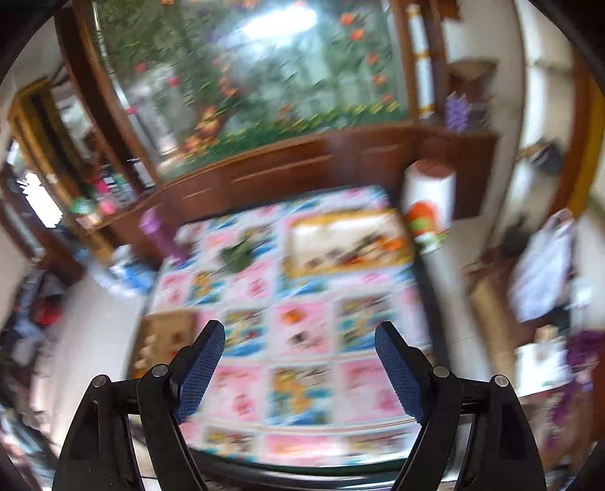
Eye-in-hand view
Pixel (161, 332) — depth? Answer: ~58.3 centimeters
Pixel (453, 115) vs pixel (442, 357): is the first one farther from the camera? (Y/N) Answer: Y
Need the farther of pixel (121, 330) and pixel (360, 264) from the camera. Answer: pixel (121, 330)
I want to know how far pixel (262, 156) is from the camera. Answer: ~131.6 centimeters
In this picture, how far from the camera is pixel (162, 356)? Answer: ~53.0 centimeters
